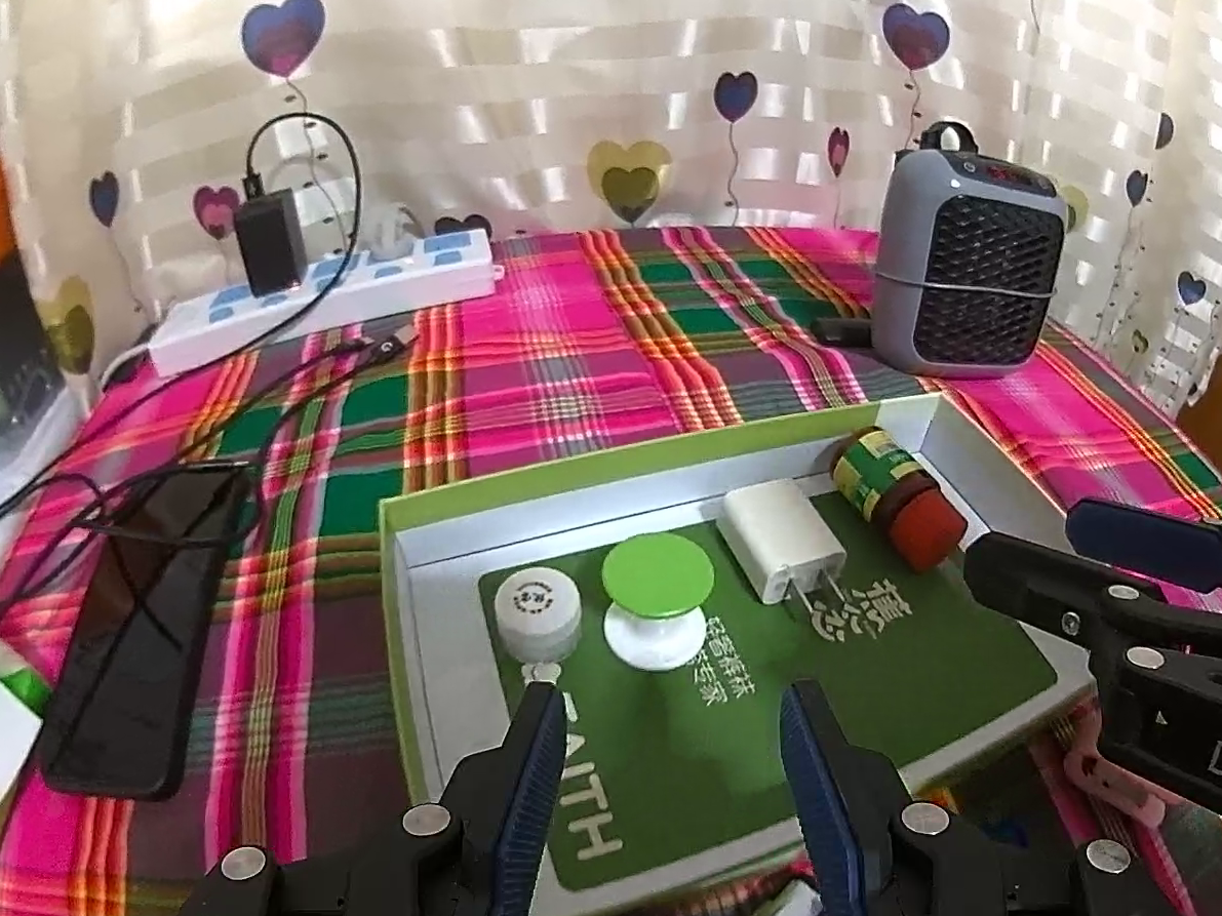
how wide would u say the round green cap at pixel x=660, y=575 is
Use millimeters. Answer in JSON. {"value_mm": 33}
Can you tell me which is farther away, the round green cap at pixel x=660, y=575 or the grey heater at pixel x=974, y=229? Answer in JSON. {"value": "grey heater"}
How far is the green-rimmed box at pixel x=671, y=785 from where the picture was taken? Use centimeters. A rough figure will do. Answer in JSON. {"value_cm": 17}
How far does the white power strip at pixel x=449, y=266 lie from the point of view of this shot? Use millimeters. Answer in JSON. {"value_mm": 365}
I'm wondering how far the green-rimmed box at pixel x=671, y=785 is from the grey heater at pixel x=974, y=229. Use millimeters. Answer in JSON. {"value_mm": 293}
